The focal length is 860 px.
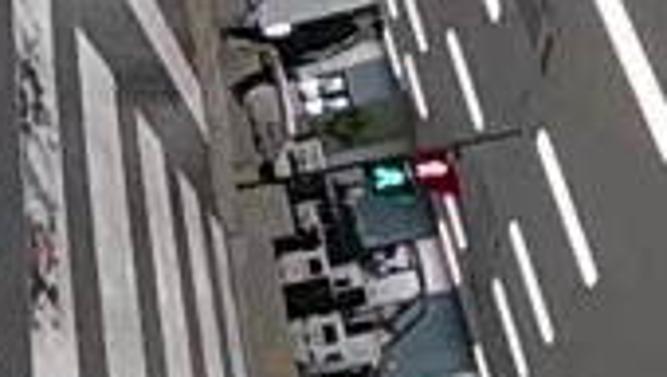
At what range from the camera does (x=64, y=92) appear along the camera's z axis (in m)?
3.49

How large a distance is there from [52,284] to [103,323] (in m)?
0.54

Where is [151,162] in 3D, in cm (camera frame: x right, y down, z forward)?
(-104.0, -14.4, 473.9)

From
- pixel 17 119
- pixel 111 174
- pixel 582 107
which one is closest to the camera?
pixel 17 119

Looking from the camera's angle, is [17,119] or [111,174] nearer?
[17,119]

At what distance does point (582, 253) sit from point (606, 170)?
106.5 cm

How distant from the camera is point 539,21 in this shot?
611.1 centimetres

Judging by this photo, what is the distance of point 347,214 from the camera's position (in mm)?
9892

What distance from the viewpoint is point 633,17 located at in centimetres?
465.4

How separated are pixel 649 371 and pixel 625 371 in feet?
1.70

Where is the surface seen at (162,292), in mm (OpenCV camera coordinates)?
(-892, 536, 4380)

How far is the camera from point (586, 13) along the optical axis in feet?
17.27

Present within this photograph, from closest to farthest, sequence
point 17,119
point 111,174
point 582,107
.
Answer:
point 17,119 < point 111,174 < point 582,107

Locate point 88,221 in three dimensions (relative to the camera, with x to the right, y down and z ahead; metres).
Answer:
(-1.021, 0.140, 3.448)

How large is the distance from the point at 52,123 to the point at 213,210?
3.45 metres

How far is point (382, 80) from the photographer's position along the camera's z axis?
920.7 centimetres

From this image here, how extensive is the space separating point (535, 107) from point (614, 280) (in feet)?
4.57

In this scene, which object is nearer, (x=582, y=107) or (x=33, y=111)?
(x=33, y=111)

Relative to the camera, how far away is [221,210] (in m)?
6.92

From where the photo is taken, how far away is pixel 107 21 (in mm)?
4535

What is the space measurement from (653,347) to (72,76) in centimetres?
404.4

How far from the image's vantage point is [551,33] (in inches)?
236.28
